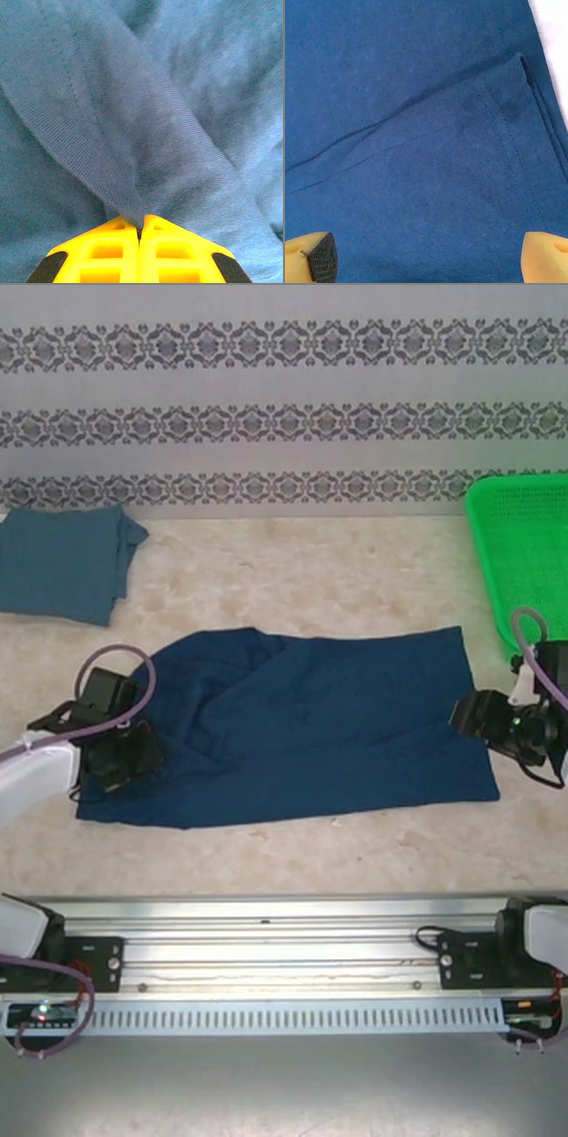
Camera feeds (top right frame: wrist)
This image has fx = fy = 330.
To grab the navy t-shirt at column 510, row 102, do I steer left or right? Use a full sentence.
From the hand's current position, the navy t-shirt at column 510, row 102 is to the right.

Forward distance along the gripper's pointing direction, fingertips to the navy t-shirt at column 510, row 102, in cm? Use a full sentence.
The axial distance from the jaws to the navy t-shirt at column 510, row 102 is 10.2 centimeters.

